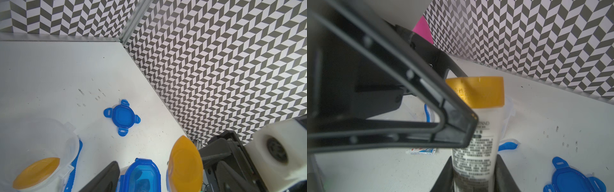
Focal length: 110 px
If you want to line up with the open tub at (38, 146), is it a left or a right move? left
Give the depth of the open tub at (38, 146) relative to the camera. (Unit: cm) 22.3
